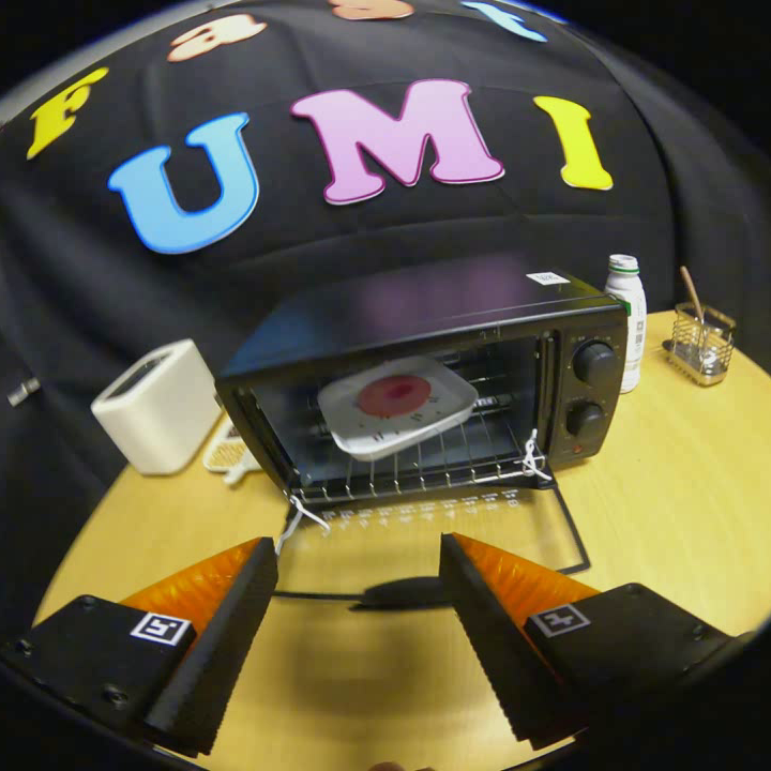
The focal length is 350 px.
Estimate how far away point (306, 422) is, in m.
0.383
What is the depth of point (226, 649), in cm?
6.9
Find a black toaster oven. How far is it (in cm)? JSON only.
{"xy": [479, 321], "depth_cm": 22.5}
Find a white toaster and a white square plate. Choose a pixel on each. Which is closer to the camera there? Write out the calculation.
White toaster: at (157, 407), depth ≈ 44.3 cm
White square plate: at (361, 432), depth ≈ 32.7 cm
Comparison: 32.7 < 44.3
Answer: white square plate
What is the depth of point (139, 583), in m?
0.311
